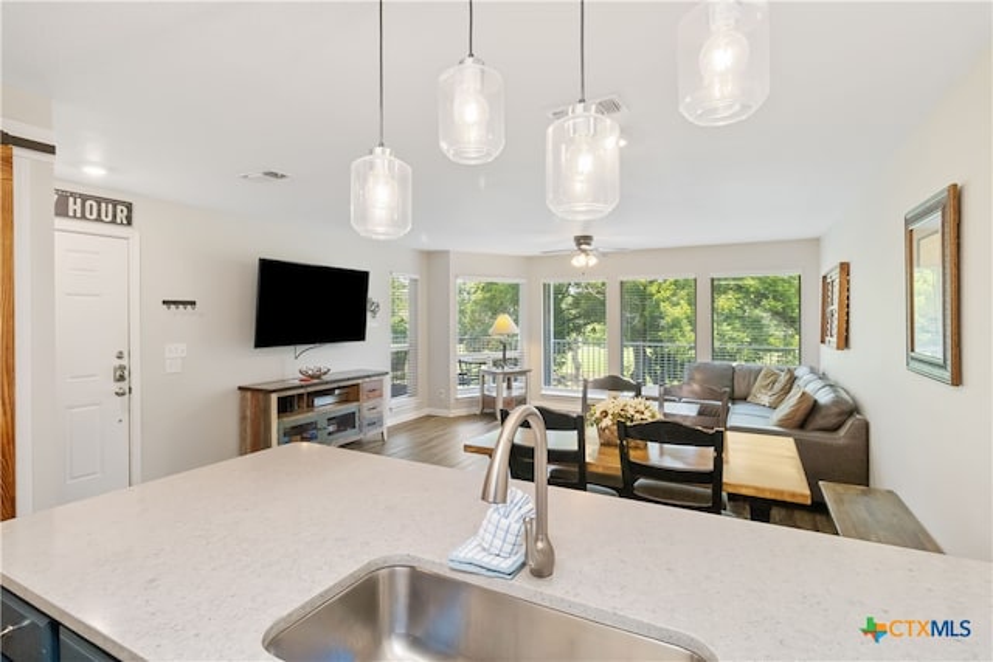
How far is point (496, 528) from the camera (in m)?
1.087
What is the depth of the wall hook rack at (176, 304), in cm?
428.5
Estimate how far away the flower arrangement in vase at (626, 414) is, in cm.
268.9
